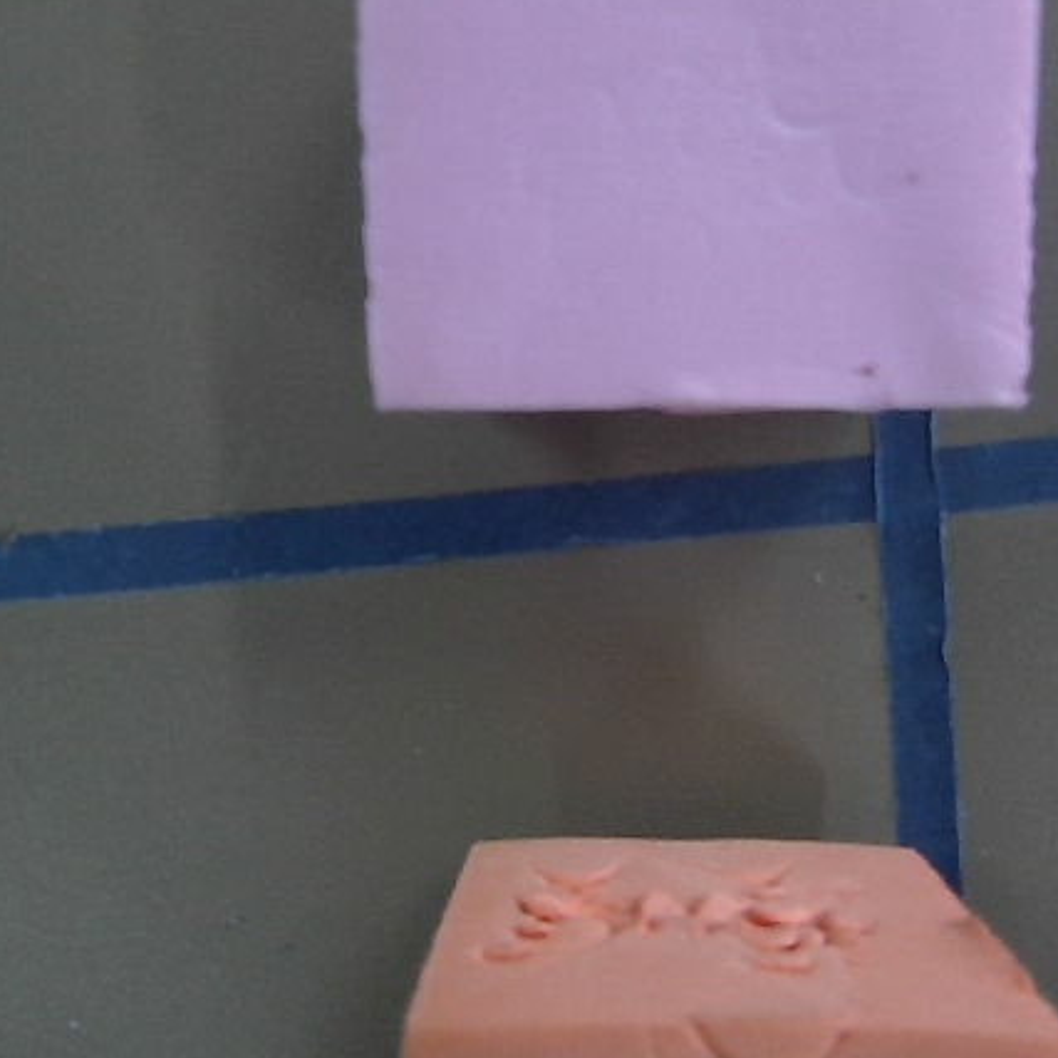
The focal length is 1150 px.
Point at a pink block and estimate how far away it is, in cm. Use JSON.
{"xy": [697, 157], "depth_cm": 10.5}
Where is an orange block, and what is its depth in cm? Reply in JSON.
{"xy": [734, 999], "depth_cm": 10.9}
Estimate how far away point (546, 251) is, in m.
0.106
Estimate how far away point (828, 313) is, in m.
0.107
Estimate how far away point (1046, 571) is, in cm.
17.2
